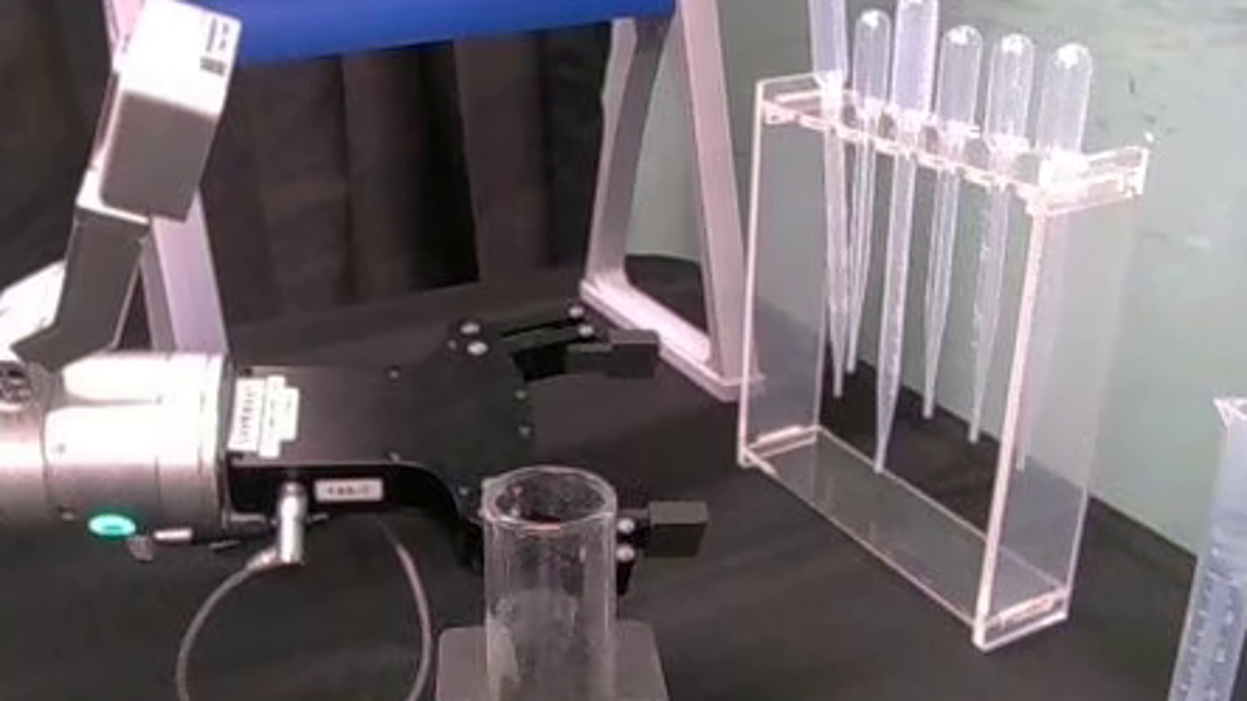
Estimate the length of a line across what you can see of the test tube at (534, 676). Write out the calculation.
Physical size ≈ 1.6 cm
Opposite edges: (490, 677), (611, 676)
Apparent size = √((611 - 490)² + (677 - 676)²) = 121 px
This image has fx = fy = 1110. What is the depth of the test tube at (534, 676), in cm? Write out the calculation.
Distance from the camera = focal length · physical size / apparent size = 1110 · 1.6 / 121 = 14.7 cm
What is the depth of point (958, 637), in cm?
42.5
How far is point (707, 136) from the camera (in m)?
0.590
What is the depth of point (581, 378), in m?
0.649
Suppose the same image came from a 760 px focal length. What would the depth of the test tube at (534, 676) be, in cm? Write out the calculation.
Distance from the camera = focal length · physical size / apparent size = 760 · 1.6 / 121 = 10.0 cm
